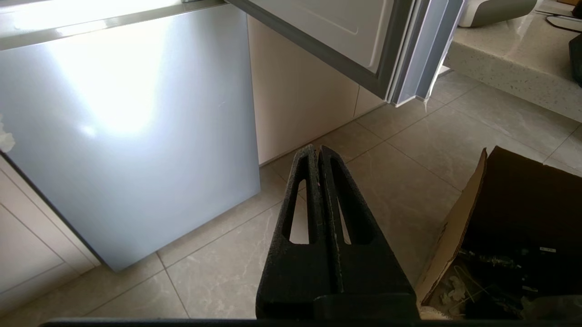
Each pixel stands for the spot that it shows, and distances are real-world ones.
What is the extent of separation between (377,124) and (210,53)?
1063 mm

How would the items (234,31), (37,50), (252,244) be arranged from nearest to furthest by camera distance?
(37,50), (234,31), (252,244)

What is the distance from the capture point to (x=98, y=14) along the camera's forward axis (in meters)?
0.578

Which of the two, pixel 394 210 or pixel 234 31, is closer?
pixel 234 31

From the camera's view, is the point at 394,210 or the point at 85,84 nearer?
the point at 85,84

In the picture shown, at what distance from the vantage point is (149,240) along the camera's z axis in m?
1.005

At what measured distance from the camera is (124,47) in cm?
62.4

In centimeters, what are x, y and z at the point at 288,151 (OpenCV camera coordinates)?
(-2.1, -6.4, 132.7)

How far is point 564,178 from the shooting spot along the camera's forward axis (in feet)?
2.682

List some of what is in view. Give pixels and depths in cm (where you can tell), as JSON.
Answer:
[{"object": "tiled floor", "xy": [409, 150], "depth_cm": 143.2}, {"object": "cardboard box", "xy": [459, 226]}]

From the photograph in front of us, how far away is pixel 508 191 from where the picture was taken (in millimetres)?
920

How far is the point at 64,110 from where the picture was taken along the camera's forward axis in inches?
24.65

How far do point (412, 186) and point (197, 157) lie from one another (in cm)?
89.8

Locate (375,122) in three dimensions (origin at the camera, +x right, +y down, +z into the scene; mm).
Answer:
(452, -231, 1592)

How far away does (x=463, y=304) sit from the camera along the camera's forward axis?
2.768 feet

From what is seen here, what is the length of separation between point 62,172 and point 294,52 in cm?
77.1

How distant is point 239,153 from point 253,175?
145 mm

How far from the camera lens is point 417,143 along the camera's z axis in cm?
146.1
